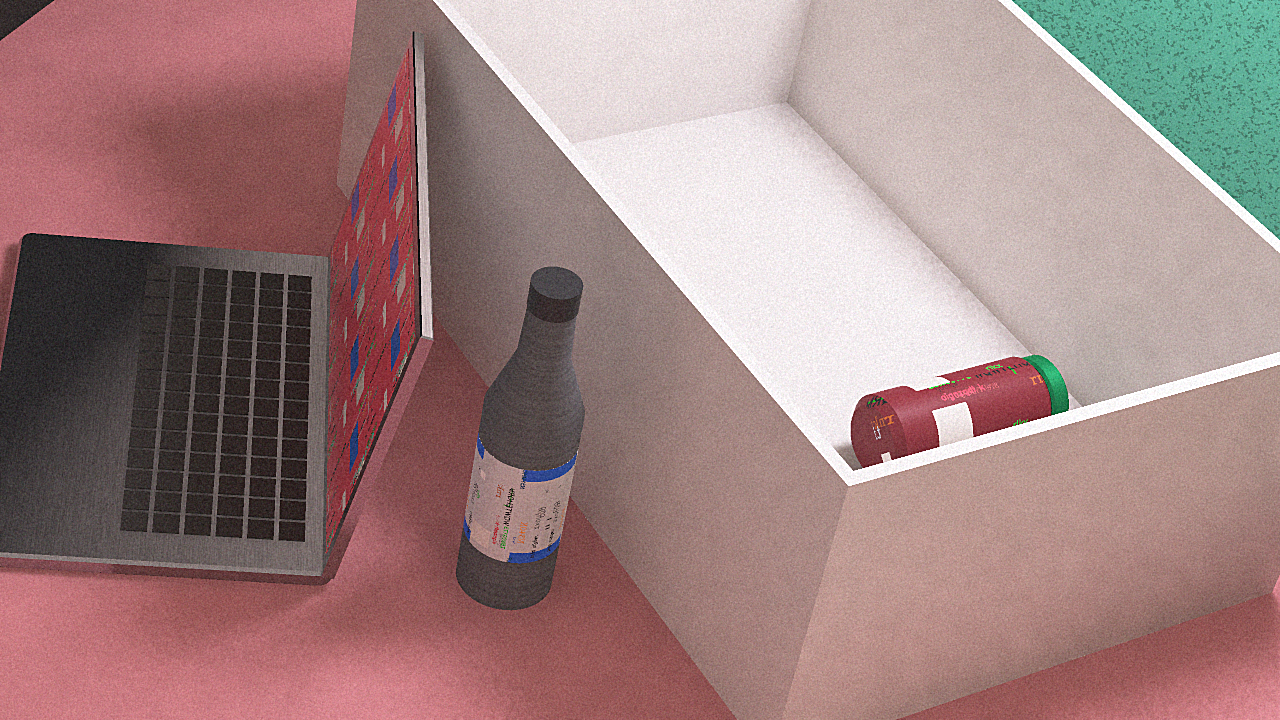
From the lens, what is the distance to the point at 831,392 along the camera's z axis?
71.06 inches

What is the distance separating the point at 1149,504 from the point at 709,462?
0.893ft

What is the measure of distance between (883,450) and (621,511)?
0.195 metres

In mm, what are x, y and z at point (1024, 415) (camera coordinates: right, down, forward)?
(257, 37, 1746)

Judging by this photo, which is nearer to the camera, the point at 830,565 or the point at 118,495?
the point at 830,565

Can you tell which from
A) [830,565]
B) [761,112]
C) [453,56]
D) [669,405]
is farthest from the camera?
[761,112]

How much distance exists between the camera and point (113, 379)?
5.511 feet

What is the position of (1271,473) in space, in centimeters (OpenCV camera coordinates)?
(39.2, 7.1, 162.2)

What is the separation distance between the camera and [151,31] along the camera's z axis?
6.621ft

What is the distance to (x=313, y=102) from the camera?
1.979 m

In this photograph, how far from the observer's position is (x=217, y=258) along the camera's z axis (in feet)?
5.886

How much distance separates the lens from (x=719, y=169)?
199.4 centimetres

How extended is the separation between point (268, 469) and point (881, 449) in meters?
0.399

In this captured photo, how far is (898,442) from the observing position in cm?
170.0

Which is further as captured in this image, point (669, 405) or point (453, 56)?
point (453, 56)

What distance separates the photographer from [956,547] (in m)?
1.488

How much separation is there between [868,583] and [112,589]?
1.479 ft
